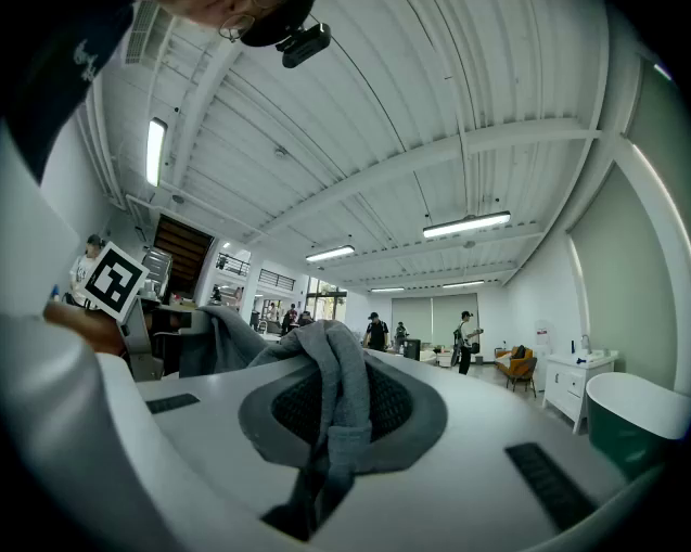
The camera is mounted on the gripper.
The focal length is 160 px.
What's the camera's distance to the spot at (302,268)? 448.0 centimeters
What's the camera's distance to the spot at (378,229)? 279.1 centimeters
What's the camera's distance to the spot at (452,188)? 165.9 centimeters
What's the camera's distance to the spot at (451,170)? 143.3 centimeters
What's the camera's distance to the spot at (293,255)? 431.0 centimeters
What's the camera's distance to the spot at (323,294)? 497.0 centimeters
